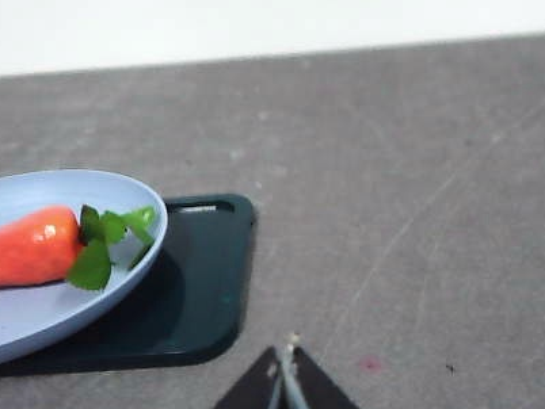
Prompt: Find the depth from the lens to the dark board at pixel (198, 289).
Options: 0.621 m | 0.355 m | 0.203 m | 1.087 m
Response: 0.355 m

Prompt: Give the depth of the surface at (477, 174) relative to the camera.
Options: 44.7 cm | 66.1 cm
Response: 44.7 cm

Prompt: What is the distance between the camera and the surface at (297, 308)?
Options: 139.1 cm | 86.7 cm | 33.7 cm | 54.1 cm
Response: 33.7 cm

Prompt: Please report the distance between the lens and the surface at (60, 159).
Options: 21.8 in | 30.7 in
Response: 21.8 in

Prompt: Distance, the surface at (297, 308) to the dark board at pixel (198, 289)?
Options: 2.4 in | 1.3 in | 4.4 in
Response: 2.4 in

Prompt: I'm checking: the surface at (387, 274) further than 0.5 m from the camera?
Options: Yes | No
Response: No

